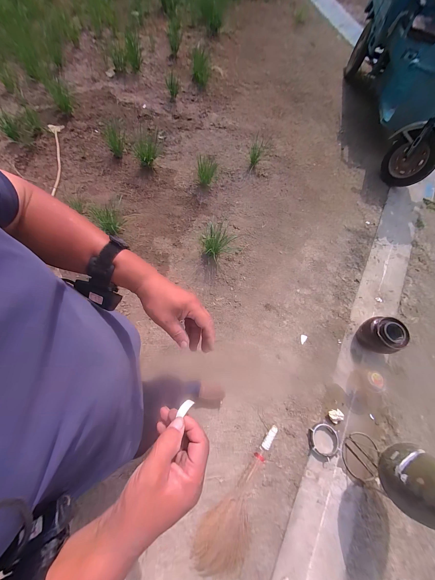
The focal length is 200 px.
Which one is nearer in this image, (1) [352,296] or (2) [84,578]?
(2) [84,578]

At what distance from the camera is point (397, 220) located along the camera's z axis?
158.3 cm

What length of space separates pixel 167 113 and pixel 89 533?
8.889 feet

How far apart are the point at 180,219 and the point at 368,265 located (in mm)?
1407

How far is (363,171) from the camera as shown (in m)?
1.731

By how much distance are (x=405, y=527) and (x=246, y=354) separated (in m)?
1.054

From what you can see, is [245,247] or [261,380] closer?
[261,380]

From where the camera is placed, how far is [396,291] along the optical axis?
1.400 metres

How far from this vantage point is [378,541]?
936 mm

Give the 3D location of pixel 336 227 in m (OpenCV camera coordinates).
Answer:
(0.904, -0.473, 1.550)

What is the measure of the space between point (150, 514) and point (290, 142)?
233.1 centimetres

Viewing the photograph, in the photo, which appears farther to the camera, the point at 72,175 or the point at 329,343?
the point at 72,175

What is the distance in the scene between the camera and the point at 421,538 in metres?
0.955

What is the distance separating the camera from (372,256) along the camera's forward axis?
4.870 ft

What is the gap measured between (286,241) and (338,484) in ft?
4.639

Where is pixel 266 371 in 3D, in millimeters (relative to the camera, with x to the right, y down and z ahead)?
(285, 474, 1187)

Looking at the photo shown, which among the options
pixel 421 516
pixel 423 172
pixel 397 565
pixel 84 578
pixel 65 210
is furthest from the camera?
pixel 423 172

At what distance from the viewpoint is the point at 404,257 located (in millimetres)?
1493

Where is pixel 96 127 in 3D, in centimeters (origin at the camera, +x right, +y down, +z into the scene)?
(-106.7, -143.0, 180.1)

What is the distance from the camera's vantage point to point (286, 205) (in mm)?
1597

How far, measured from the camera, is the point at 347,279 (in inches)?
56.08

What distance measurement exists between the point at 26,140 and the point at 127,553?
2.555 meters

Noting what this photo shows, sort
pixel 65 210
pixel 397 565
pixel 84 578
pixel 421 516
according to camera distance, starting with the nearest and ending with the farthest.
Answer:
pixel 84 578
pixel 65 210
pixel 421 516
pixel 397 565
